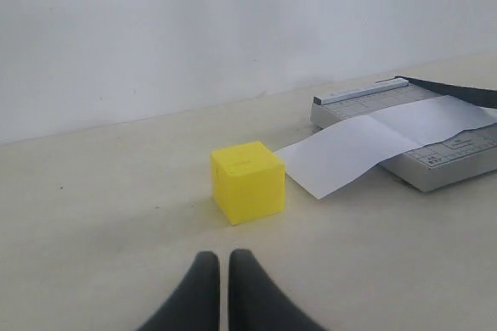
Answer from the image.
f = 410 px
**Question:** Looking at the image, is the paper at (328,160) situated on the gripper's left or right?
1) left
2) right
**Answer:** 2

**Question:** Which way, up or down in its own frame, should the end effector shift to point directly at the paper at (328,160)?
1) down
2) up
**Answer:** 1

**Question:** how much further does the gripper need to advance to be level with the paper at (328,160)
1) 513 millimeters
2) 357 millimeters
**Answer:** 2

